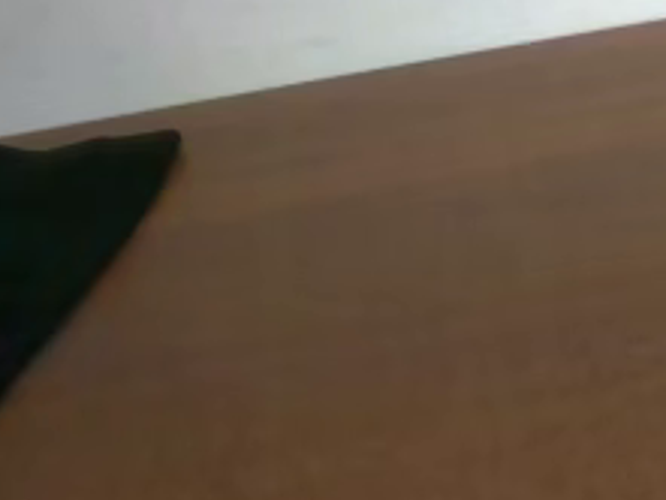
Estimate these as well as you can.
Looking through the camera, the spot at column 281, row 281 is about 44.1 cm away.
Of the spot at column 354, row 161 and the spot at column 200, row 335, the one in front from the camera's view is the spot at column 200, row 335.
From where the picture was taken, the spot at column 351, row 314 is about 40.8 cm away.
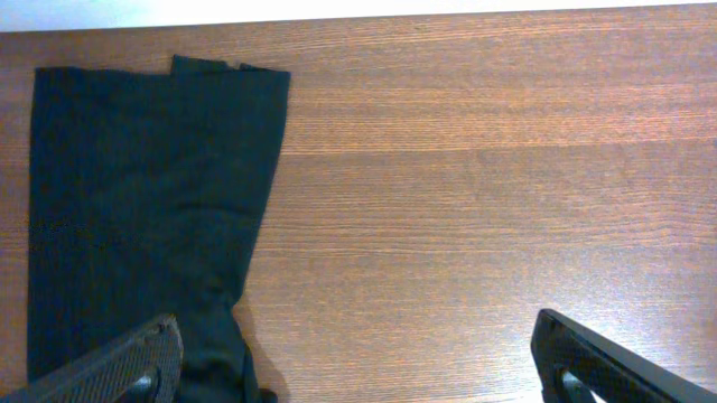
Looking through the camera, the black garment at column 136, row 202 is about 36.3 cm away.
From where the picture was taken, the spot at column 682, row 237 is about 36.2 cm away.
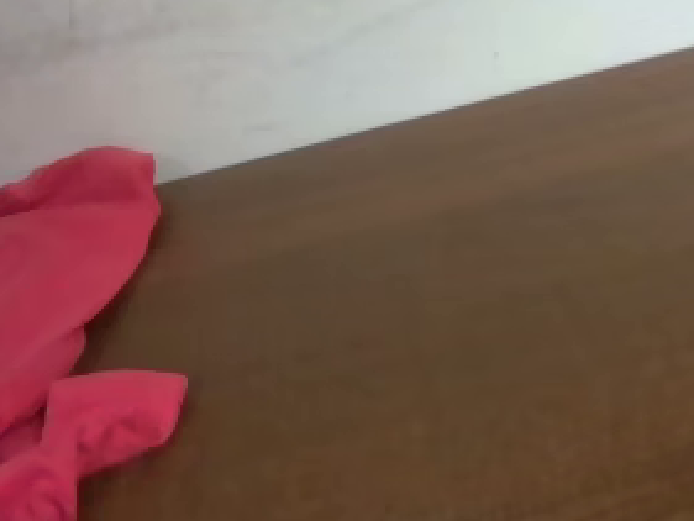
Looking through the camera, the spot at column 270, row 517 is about 32.7 cm away.
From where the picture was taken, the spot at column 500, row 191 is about 49.7 cm away.
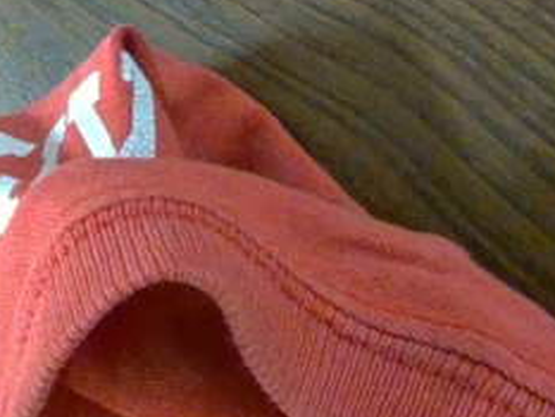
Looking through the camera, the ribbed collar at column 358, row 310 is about 9.4 cm away.
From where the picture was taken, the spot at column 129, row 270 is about 9.3 cm away.
